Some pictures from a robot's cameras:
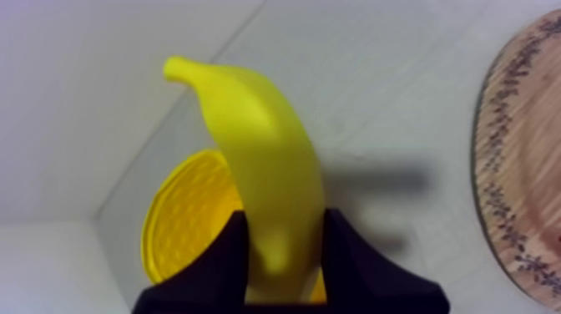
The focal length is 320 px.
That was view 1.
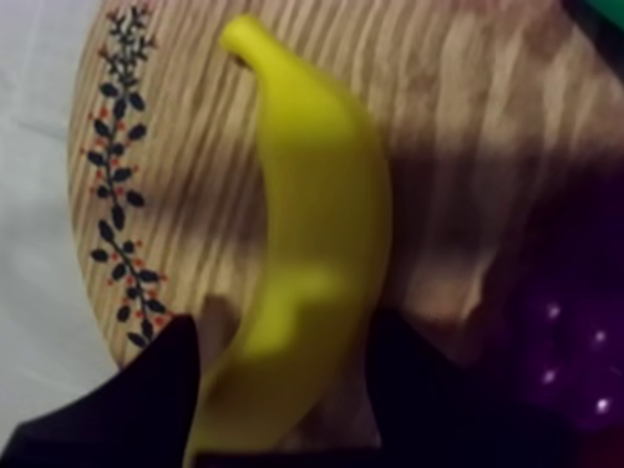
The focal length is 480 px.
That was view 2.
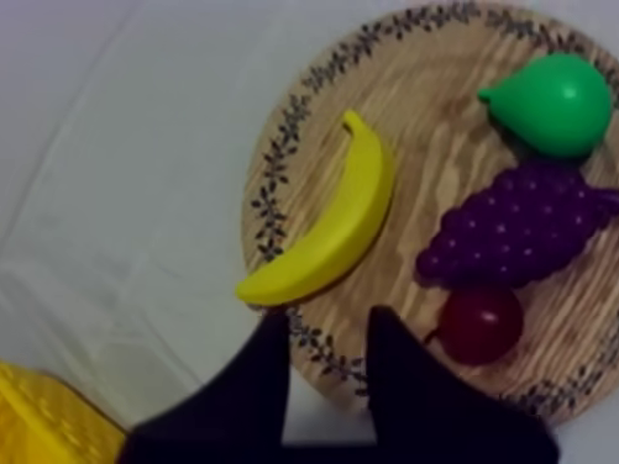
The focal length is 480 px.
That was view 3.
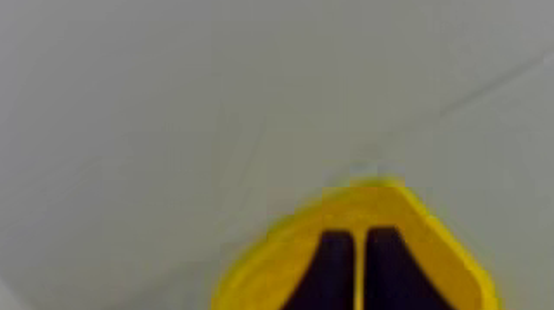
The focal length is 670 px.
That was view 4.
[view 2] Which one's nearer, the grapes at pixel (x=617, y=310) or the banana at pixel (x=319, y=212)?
The grapes
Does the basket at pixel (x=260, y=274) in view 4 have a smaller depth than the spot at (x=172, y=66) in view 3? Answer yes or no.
No
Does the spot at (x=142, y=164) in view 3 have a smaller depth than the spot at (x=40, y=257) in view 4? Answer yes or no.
Yes
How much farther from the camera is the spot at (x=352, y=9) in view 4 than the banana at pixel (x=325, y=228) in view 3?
36.3 cm
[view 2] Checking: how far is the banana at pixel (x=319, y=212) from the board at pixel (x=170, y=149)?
6.6 cm
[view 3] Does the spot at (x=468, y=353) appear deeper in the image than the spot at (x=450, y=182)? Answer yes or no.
No
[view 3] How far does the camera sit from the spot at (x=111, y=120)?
47.0 cm
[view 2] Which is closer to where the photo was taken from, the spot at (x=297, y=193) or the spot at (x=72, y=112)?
The spot at (x=297, y=193)
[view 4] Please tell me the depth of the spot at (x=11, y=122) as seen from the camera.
68.0 cm
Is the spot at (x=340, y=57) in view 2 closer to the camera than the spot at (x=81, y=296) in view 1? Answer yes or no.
Yes
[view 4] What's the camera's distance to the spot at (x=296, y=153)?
75.0 cm
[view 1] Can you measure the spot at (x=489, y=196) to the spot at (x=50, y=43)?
49.5 cm
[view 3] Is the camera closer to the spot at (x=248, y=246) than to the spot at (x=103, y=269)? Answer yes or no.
Yes
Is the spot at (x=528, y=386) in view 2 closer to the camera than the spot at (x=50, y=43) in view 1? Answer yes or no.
Yes
